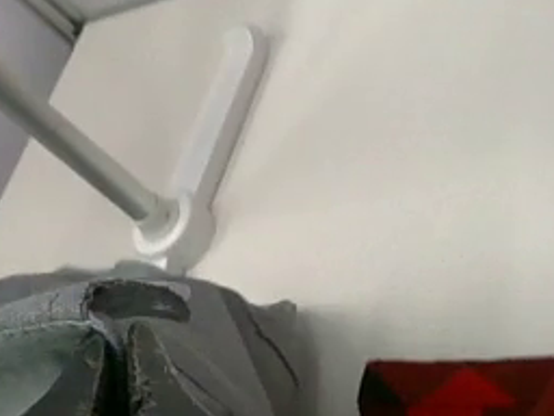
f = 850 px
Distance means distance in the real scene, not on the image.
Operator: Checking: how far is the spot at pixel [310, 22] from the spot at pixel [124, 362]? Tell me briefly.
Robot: Around 597 mm.
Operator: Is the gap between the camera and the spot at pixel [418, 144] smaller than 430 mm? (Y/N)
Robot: N
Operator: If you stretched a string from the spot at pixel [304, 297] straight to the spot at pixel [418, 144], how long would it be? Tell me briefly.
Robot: Roughly 121 mm in a straight line.
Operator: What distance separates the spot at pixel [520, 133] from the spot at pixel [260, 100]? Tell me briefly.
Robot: Straight line: 224 mm.
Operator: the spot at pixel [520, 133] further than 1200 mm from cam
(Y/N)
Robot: N
